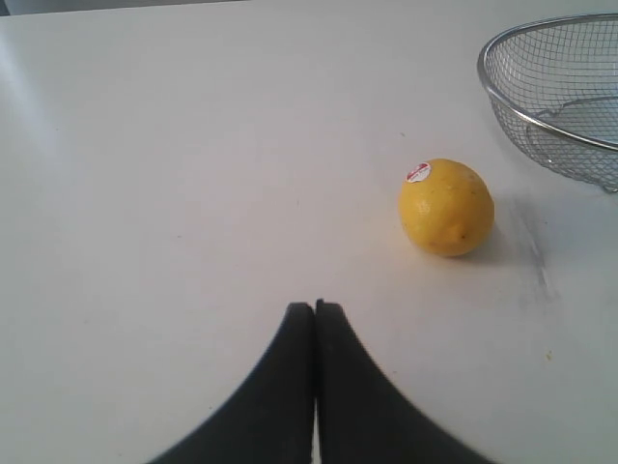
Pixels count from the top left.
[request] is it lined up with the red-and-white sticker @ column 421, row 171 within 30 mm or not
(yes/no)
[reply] no
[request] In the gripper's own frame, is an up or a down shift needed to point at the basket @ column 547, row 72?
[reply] up
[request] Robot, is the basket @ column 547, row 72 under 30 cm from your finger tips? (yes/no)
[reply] no
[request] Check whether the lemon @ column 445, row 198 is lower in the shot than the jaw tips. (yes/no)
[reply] no
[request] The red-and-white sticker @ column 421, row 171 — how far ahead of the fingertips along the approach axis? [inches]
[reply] 6.9 in
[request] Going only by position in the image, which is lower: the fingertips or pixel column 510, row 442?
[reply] pixel column 510, row 442
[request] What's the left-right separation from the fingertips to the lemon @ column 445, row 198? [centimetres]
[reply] right 7.6 cm
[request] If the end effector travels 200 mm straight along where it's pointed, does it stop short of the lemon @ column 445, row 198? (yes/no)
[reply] no
